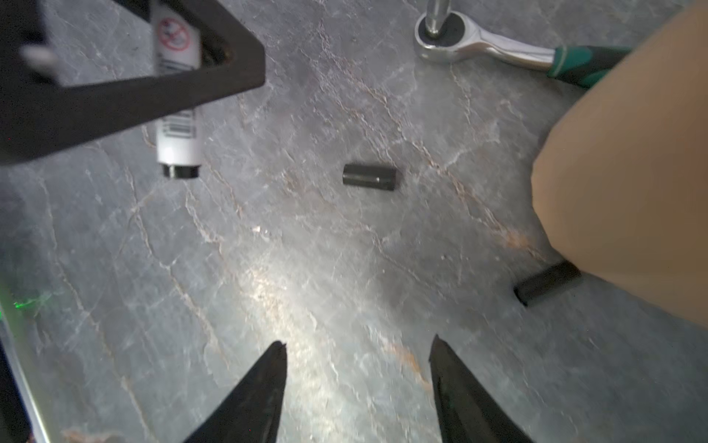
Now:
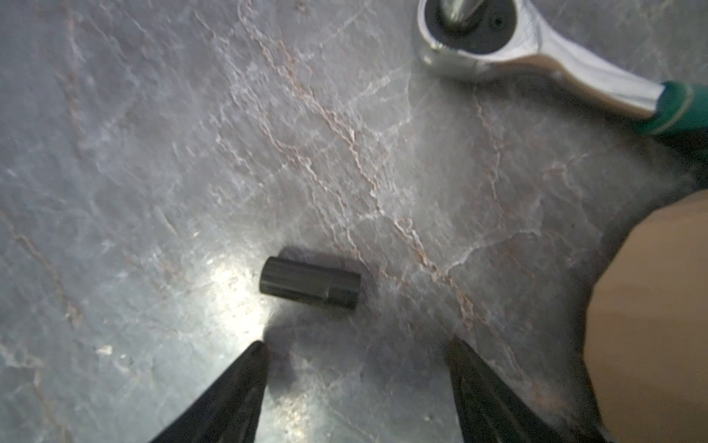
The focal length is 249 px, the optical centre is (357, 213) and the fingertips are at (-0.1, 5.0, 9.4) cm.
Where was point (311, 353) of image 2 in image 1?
[370, 222]
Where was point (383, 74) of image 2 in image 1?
[399, 66]
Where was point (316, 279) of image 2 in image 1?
[371, 172]
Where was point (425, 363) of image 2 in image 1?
[438, 223]
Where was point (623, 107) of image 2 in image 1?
[534, 64]
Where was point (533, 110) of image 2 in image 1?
[486, 74]
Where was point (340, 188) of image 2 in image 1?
[381, 128]
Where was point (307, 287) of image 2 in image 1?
[367, 177]
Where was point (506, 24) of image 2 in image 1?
[459, 30]
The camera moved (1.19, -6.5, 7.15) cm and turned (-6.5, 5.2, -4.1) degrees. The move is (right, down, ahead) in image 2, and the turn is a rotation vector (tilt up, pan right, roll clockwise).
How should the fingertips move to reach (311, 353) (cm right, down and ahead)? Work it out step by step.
Match in image 1: (370, 222)
Lens distortion: small
Corrected for the turn = (370, 222) rotated by (6.5, -5.2, 4.1) degrees = (348, 194)
Parallax in y = 194 − 353 = -159 px
Pixels from centre = 194 − 213 = -19 px
Depth = (focal length × move down − pixels from centre × move ahead) / parallax = (249 × (-6.5) − (-19) × 7.15) / (-159) = (-1618.5 − (-135.85)) / (-159) = -1482.65 / (-159) = 9.3 cm
Right of the camera ≈ -1.7 cm
Down from the camera ≈ 4.9 cm
Offset = (right, down, depth) − fingertips = (-1.7, 4.9, 9.3) − (-0.1, 5.0, 9.4) = (-1.6, -0.1, -0.1) cm
Between the fingers? yes
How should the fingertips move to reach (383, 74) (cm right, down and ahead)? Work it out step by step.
Match in image 1: (399, 66)
Lens distortion: small, but non-square pixels can throw off triangulation
Depth by eye ≈ 9.4 cm
Right of the camera ≈ 1.0 cm
Down from the camera ≈ -4.9 cm
Offset = (right, down, depth) − fingertips = (1.0, -4.9, 9.4) − (-0.1, 5.0, 9.4) = (1.1, -9.9, 0.0) cm
Between the fingers? no
